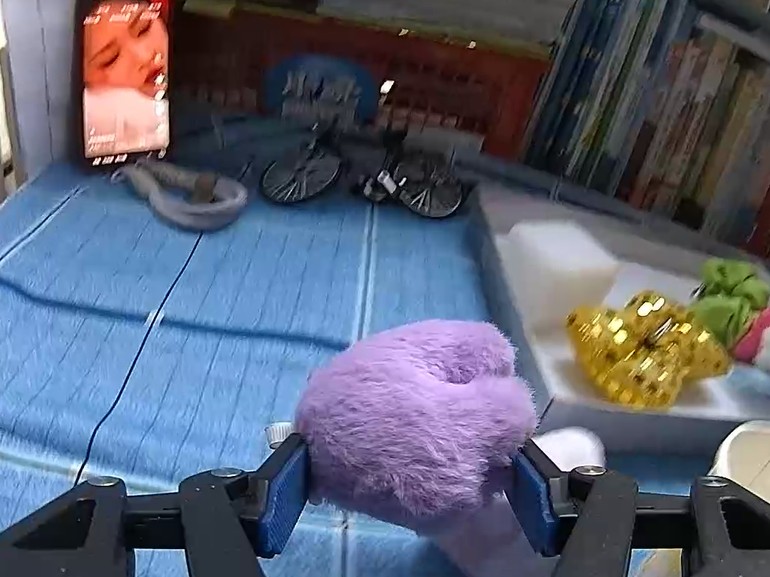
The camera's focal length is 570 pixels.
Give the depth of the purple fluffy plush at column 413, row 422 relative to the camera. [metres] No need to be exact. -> It's roughly 0.13 m from the lens.
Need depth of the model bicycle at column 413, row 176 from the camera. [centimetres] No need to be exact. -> The depth is 46 cm.
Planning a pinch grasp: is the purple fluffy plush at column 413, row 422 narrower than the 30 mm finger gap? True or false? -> false
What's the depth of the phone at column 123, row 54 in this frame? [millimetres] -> Depth: 373 mm.
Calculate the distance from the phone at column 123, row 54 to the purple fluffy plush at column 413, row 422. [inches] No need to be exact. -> Around 16 in, point to point.
